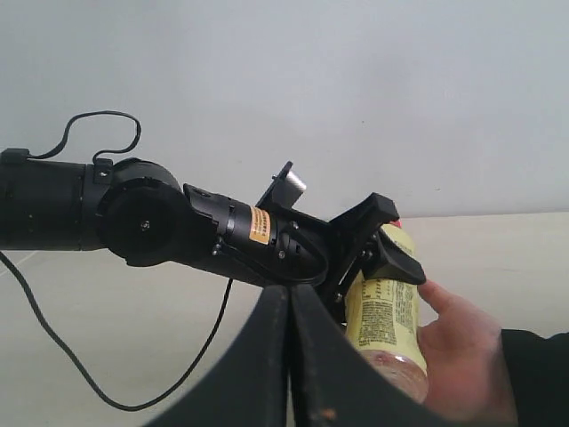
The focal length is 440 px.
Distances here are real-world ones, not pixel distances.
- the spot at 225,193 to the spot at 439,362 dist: 21.0 inches.
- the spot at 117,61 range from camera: 27.7 inches.
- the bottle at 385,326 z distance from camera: 10.9 inches.
